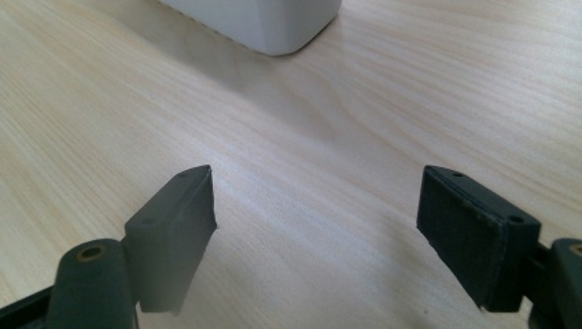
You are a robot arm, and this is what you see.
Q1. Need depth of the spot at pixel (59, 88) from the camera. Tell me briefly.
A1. From the viewpoint of this photo, the spot at pixel (59, 88) is 0.169 m away.

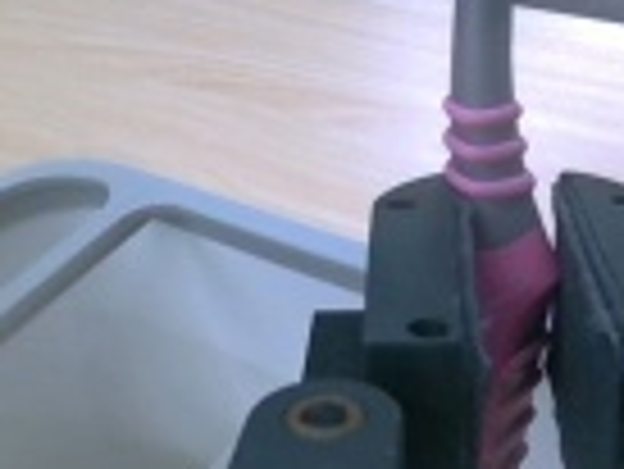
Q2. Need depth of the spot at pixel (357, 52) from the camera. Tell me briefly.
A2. From the viewpoint of this photo, the spot at pixel (357, 52) is 0.459 m away.

